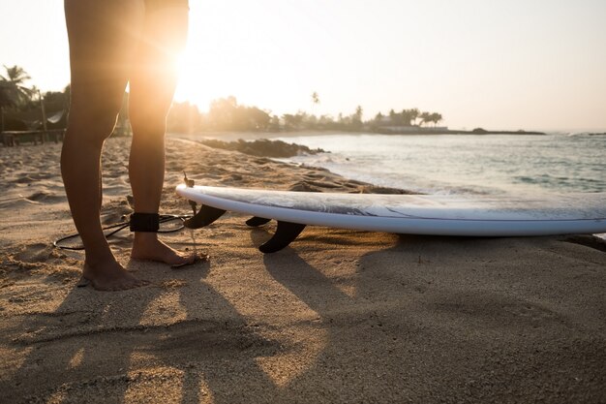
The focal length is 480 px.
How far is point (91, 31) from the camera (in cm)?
100.2
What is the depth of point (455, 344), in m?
0.872
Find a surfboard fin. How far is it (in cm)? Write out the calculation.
Location: (282, 236)
Endpoints: (261, 252), (300, 224)
Size in pixels = √((300 − 261)² + (252 − 224)²) = 48 px
Actual size ≈ 13.5 cm
Distance from the camera = focal length × actual size ÷ size in pixels = 480 × 13.5 ÷ 48 = 135.0 cm
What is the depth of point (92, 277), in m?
1.105
